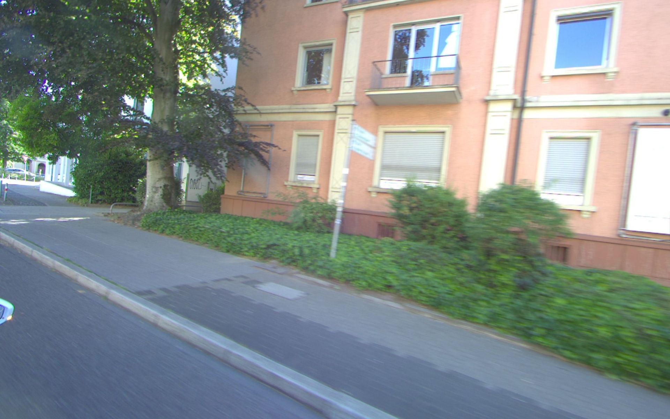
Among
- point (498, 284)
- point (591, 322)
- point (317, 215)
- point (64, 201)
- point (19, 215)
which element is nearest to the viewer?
point (591, 322)

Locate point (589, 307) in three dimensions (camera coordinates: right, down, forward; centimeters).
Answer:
(311, 105, 423)

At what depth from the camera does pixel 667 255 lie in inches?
348

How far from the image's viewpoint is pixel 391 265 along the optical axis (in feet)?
21.0

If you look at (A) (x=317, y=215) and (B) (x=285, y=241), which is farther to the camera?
(A) (x=317, y=215)

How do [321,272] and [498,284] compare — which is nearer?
[498,284]

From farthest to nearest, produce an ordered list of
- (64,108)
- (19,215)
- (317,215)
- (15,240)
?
(64,108) → (19,215) → (317,215) → (15,240)

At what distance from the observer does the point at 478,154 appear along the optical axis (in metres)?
10.4

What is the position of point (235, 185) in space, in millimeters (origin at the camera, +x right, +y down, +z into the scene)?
(-4489, -1406, 15271)

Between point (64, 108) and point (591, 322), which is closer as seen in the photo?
point (591, 322)

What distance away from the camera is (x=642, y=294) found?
444 centimetres

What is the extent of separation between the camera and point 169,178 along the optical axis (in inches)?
488

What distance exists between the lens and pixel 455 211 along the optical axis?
7374 mm

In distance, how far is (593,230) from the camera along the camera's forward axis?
9594mm

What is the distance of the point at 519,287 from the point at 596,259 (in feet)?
19.5

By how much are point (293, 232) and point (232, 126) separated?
201 inches

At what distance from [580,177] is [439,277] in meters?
6.71

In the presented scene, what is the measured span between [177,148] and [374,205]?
6.31 metres

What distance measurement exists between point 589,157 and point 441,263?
6512 mm

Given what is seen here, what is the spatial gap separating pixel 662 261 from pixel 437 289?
7717 millimetres

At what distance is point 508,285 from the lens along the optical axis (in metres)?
5.34

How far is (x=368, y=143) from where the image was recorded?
23.9 ft

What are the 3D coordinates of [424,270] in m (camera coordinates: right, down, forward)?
(1.64, 0.91, 6.39)
